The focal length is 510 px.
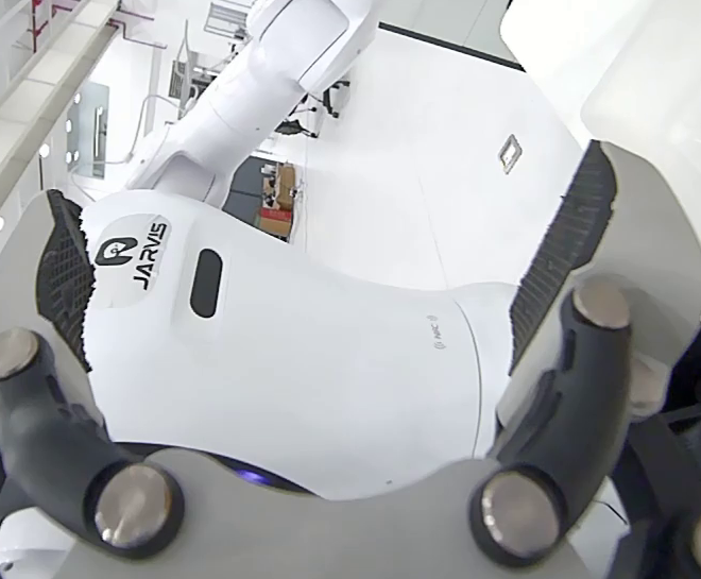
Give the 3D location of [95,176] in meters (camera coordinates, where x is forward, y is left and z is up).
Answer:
(5.688, 3.016, 1.257)

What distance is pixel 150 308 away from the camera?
396mm

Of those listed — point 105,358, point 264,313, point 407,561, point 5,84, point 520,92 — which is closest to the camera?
point 407,561

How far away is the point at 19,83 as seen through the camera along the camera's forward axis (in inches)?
190.61

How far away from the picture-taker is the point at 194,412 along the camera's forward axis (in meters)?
0.385

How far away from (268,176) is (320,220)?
0.564 m

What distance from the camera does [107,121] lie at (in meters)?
5.484

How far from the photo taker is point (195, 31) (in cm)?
520.9

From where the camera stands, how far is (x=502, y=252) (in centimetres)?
203.9

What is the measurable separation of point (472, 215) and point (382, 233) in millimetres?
879

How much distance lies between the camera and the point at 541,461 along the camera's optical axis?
0.068m

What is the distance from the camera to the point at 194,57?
525.7 centimetres

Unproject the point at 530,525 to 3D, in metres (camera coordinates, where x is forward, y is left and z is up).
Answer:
(0.062, -0.019, -0.025)

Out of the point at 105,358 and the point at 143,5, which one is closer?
the point at 105,358

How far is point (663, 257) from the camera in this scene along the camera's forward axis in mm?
80

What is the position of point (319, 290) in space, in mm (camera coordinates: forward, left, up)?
(493, 35, -1)

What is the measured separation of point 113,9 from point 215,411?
20.700ft

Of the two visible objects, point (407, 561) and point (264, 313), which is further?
point (264, 313)

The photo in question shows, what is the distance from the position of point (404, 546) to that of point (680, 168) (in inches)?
21.12

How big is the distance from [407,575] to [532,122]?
6.682ft

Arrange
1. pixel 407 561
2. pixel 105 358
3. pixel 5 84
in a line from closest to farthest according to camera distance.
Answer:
1. pixel 407 561
2. pixel 105 358
3. pixel 5 84

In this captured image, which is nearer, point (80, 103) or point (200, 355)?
point (200, 355)

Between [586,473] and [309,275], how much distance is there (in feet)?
1.452
